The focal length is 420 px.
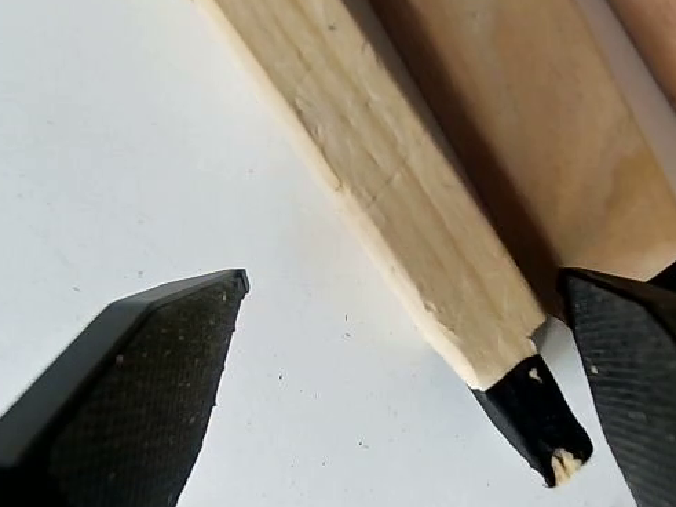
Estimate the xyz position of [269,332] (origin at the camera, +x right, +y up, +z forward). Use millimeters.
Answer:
(-17, -20, 107)

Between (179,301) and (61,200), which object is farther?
(61,200)

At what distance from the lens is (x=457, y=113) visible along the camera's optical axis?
0.094 m

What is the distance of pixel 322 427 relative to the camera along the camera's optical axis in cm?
10.9

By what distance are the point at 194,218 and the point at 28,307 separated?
4.1cm

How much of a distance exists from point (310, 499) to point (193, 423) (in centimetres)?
4.7

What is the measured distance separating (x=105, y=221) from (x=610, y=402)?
113 millimetres

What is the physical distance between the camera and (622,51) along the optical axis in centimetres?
10.8

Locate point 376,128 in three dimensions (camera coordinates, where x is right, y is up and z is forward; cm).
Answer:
(0.8, 2.6, 8.7)

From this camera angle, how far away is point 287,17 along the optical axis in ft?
0.280

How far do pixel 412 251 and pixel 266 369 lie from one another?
0.048 meters

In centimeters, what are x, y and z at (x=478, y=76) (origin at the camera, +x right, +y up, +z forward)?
(3.1, 3.9, 9.0)

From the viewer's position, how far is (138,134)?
0.103m

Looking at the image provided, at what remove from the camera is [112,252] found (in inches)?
4.10

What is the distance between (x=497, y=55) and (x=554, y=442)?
3.67 inches

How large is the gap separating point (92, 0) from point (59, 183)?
4.1 cm

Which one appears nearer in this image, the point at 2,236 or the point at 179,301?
the point at 179,301

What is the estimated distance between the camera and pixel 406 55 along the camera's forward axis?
3.81 inches

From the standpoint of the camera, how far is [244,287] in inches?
4.12

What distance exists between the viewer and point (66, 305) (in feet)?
0.341
